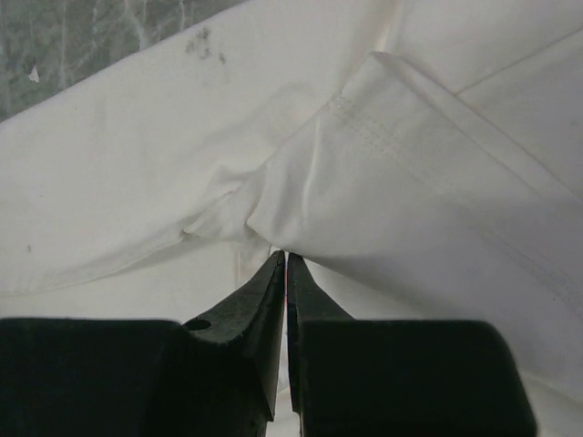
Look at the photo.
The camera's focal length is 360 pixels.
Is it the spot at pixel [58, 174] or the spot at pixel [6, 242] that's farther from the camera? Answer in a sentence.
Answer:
The spot at pixel [6, 242] is further away.
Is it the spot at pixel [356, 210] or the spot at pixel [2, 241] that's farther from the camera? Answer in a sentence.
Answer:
The spot at pixel [2, 241] is further away.
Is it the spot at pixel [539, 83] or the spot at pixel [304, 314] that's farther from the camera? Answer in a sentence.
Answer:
The spot at pixel [539, 83] is further away.
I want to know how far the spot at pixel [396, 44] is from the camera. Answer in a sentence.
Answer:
The camera is 13.8 cm from the spot at pixel [396, 44].
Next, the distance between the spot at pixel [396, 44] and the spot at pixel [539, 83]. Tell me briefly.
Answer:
Looks like 5.2 cm.
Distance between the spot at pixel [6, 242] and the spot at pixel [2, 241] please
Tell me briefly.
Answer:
0.6 cm or so.
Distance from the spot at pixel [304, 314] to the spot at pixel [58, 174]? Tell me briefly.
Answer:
21.8 cm
